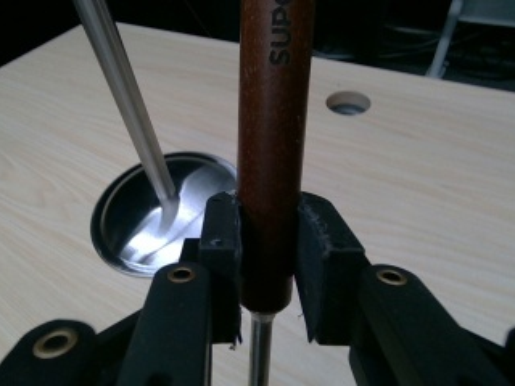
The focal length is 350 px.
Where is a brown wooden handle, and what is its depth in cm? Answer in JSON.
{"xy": [274, 145], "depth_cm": 8.4}
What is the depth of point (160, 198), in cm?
31.1
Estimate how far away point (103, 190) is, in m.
0.351
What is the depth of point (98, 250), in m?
0.300
